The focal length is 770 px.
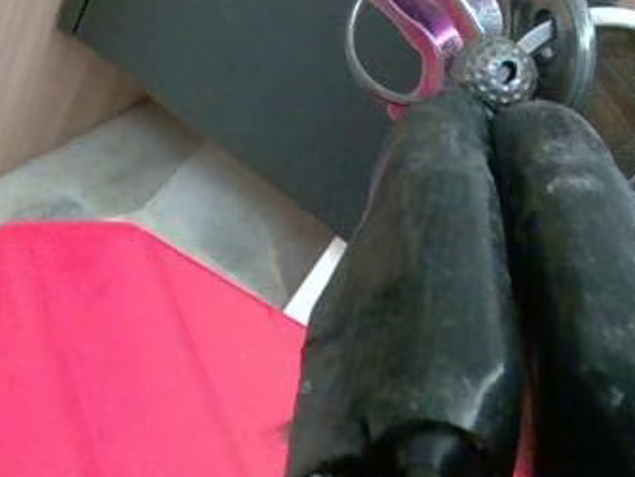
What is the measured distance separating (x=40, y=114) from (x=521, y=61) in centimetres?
88.2

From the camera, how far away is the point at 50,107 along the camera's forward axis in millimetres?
904

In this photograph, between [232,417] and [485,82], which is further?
[232,417]

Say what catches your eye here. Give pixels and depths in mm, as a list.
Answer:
- keys (466,33): 104 mm

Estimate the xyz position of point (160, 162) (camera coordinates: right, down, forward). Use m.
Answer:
(-0.214, -0.109, 1.087)

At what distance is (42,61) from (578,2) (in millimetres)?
809

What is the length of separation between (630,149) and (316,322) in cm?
6.9

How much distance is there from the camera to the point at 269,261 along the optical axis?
1.056 metres

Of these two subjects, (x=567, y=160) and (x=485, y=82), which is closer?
(x=567, y=160)

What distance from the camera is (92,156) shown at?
1029 mm

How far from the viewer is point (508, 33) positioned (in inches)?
4.07

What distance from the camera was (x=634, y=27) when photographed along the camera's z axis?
0.326ft

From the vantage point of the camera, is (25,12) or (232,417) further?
(25,12)

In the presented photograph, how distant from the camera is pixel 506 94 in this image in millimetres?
94

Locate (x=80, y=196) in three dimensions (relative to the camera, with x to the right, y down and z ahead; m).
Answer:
(-0.284, -0.054, 0.971)

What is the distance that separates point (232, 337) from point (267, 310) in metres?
0.024

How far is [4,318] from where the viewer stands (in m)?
0.280

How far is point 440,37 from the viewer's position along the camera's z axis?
10.8 centimetres
